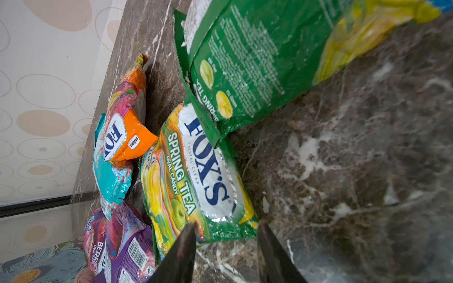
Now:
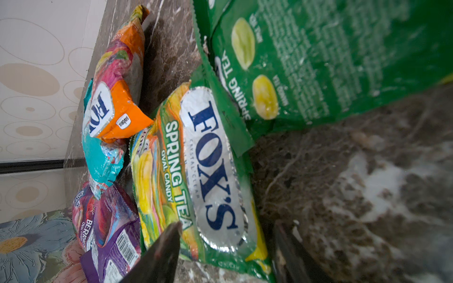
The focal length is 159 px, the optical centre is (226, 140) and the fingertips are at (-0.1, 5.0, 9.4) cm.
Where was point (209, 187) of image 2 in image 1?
[205, 173]
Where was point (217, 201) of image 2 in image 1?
[212, 182]
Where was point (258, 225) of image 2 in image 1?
[244, 191]
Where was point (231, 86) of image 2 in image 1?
[204, 101]
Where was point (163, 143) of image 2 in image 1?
[167, 150]
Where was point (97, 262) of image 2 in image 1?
[110, 276]
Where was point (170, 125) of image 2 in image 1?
[171, 136]
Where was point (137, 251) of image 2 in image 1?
[146, 255]
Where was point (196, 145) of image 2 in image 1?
[193, 146]
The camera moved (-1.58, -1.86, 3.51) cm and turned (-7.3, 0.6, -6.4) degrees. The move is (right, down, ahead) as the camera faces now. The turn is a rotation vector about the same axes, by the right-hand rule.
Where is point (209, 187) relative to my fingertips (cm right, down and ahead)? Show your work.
In image 1: (205, 173)
Lens distortion: small
Corrected for the turn = (205, 173) rotated by (7.3, -0.6, 6.4) degrees = (201, 150)
Disparity in y = 150 - 187 = -37 px
Pixels from centre = 150 - 140 = 10 px
Depth = (focal length × move down - pixels from centre × move ahead) / disparity = (159 × (-1.86) - 10 × 3.51) / (-37) = (-295.74 - 35.1) / (-37) = -330.84 / (-37) = 8.9 cm
Right of the camera ≈ -1.0 cm
Down from the camera ≈ 2.5 cm
Offset = (right, down, depth) - fingertips = (-1.0, 2.5, 8.9) - (-0.1, 5.0, 9.4) = (-0.9, -2.5, -0.5) cm
If I closed now, would that point be between the fingertips? no
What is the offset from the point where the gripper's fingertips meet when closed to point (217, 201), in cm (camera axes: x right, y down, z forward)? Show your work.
In image 1: (212, 182)
Lens distortion: small
Corrected for the turn = (212, 182) rotated by (7.3, -0.6, 6.4) degrees = (207, 159)
Disparity in y = 159 - 201 = -42 px
Pixels from centre = 159 - 140 = 19 px
Depth = (focal length × move down - pixels from centre × move ahead) / disparity = (159 × (-1.86) - 19 × 3.51) / (-42) = (-295.74 - 66.69) / (-42) = -362.43 / (-42) = 8.6 cm
Right of the camera ≈ -0.5 cm
Down from the camera ≈ 3.1 cm
Offset = (right, down, depth) - fingertips = (-0.5, 3.1, 8.6) - (-0.1, 5.0, 9.4) = (-0.4, -1.9, -0.8) cm
If I closed now, would that point be between the fingertips? no
